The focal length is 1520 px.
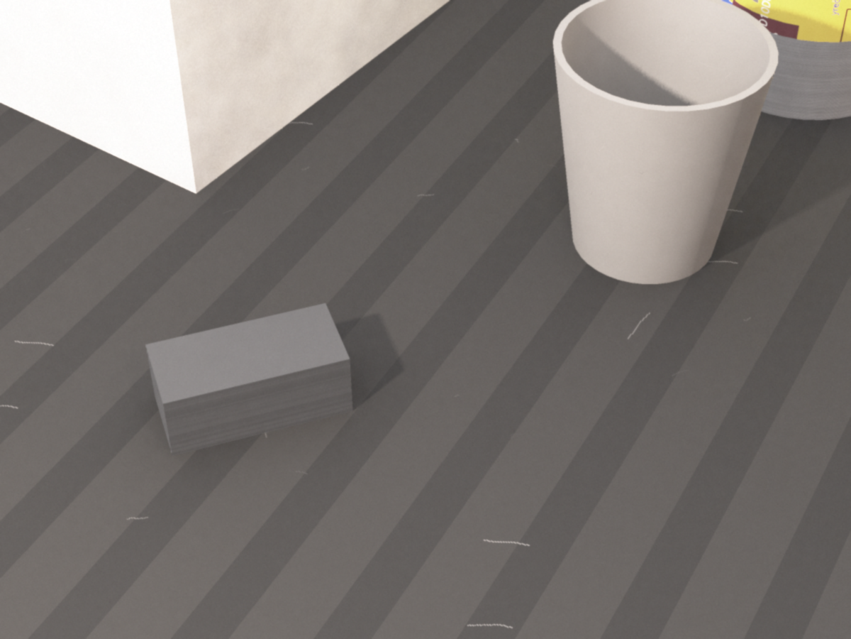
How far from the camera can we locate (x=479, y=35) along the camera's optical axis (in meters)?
0.724

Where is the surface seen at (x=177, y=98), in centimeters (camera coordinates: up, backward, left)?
(8.8, -60.5, 9.9)

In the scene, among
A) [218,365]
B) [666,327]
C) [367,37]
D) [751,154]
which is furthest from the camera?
[367,37]

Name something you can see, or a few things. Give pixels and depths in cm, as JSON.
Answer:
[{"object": "cup", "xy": [657, 155], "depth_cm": 53.7}]

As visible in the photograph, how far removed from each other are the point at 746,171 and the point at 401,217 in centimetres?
14.9

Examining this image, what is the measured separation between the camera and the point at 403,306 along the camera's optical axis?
58.2cm

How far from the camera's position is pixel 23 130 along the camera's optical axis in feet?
2.195

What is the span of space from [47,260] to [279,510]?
0.540 feet

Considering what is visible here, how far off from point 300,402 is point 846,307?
213 millimetres

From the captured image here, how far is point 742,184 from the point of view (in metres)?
0.636

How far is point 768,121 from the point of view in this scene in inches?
26.36

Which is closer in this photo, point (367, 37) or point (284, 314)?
point (284, 314)

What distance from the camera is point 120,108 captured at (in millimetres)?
632

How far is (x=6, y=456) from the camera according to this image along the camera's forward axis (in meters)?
0.527

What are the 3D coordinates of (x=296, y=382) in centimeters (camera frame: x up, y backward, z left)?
(-2.2, -52.3, 4.5)

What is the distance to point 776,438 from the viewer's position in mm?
530

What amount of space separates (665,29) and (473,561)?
226mm

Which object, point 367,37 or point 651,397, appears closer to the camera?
point 651,397
